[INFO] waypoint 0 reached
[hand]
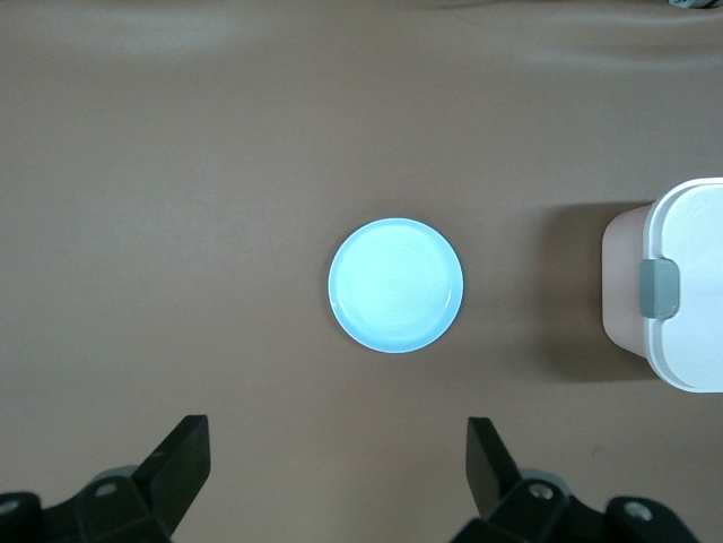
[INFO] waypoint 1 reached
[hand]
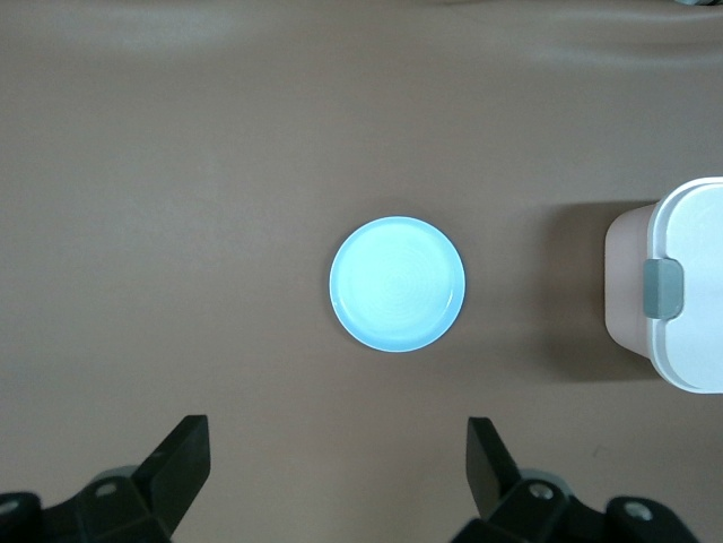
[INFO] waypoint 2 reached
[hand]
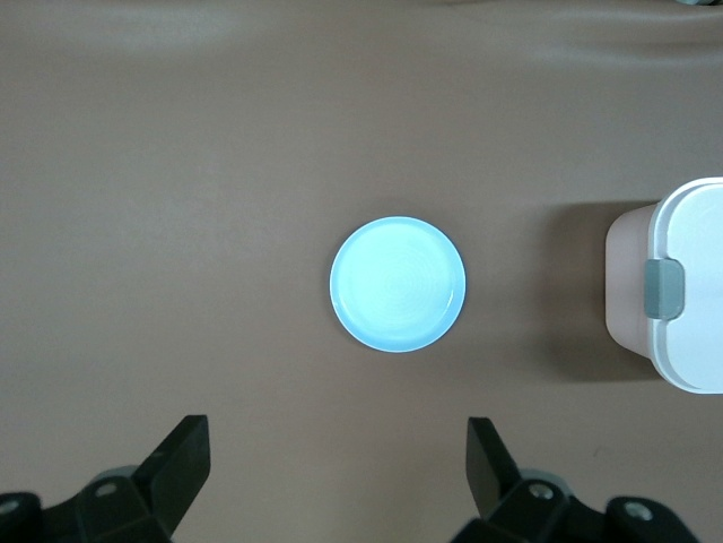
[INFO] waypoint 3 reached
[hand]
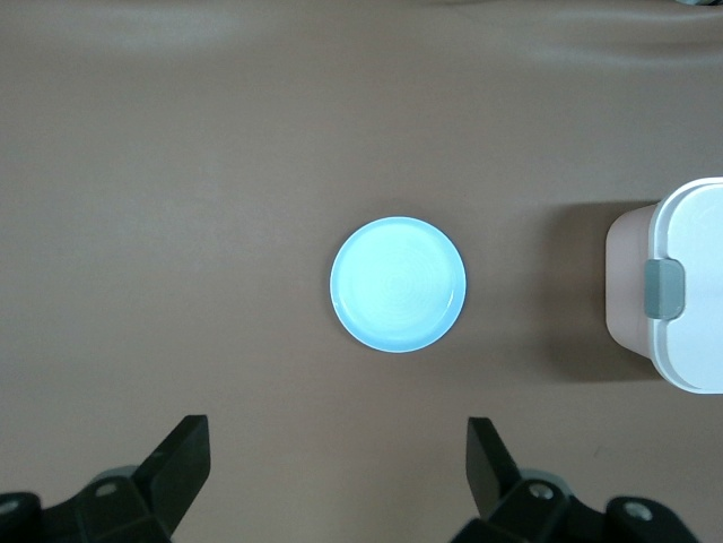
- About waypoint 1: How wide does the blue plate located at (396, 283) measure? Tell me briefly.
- 0.189 meters, roughly.
